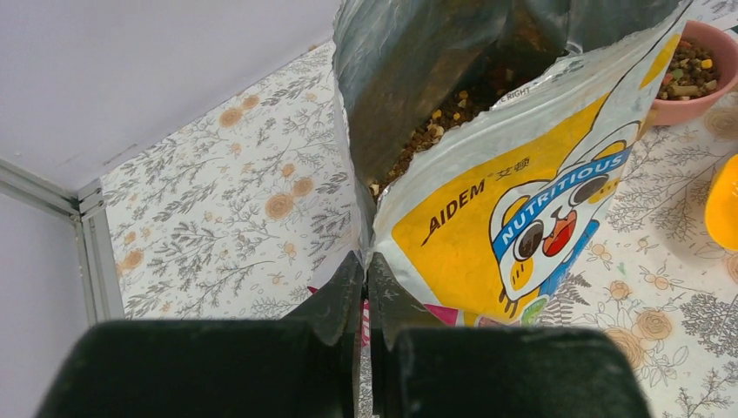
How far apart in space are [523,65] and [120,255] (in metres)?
0.560

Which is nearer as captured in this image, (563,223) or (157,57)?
(563,223)

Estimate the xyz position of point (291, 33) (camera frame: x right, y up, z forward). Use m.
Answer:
(-0.132, 0.297, 0.617)

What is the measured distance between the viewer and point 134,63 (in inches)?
20.71

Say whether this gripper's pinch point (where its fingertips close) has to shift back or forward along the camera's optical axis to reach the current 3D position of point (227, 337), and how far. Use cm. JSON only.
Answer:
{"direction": "back", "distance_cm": 11.6}

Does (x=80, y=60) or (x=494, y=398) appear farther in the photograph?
(x=80, y=60)

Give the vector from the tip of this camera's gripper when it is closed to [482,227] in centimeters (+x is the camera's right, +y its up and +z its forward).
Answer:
(5.4, 1.2, 2.5)

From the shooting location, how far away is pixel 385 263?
0.423ft

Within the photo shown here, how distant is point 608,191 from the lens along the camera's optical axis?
0.745ft

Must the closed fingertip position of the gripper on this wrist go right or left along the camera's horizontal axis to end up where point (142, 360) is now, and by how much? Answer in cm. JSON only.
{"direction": "left", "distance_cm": 1.7}

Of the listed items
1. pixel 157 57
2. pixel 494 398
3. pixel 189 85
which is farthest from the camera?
pixel 189 85

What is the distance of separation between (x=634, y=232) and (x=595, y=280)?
6.9 centimetres

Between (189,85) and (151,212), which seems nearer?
(151,212)

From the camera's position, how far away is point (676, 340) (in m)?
0.338

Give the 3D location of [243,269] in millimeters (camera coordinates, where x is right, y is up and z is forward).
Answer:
(-162, -72, 473)

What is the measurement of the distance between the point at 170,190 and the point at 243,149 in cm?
12.7

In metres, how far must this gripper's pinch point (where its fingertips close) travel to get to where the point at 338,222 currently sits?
0.324

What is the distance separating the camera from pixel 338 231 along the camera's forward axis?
0.466 m

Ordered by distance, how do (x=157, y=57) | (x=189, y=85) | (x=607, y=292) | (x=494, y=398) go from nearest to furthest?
(x=494, y=398), (x=607, y=292), (x=157, y=57), (x=189, y=85)

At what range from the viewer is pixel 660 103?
0.385 metres

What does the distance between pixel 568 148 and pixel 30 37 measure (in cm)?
60.4

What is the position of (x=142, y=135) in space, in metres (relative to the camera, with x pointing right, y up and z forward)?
(-0.378, 0.128, 0.613)

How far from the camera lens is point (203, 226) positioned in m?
0.517

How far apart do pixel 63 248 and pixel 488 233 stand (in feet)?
2.201

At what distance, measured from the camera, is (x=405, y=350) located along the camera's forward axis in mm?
34

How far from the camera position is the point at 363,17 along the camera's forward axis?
0.179m

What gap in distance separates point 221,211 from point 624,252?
0.492m
